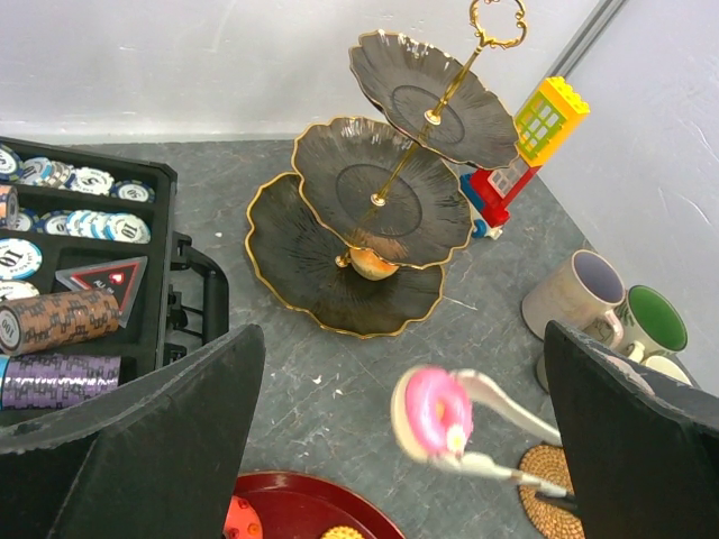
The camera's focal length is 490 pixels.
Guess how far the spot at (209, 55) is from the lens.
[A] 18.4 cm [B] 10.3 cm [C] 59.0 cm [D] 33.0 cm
C

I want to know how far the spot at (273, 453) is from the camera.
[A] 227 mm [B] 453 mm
B

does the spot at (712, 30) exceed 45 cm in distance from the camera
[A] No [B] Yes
B

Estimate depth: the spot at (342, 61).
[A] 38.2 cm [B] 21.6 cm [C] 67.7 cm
C

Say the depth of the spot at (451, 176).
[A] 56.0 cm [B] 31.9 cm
A

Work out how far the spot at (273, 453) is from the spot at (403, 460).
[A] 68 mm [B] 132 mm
B

